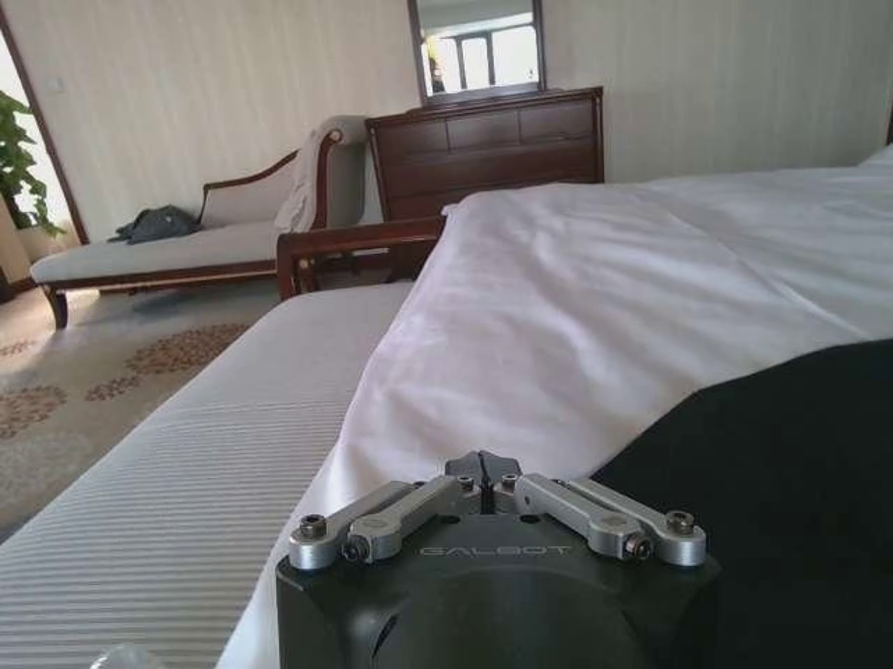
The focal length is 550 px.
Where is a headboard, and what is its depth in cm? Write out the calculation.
Pixel: (441, 154)
Opposite edges: (377, 170), (602, 133)
Apparent size = √((602 - 377)² + (170 - 133)²) = 228 px
Physical size ≈ 112.9 cm
Depth = focal length × physical size / apparent size = 550 × 112.9 / 228 = 272.3 cm
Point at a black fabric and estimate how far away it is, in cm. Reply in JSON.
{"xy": [776, 453], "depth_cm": 29.8}
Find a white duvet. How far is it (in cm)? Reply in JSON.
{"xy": [568, 310], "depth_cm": 54.0}
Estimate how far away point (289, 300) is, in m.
1.40
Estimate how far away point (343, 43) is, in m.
3.04
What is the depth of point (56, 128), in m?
3.37
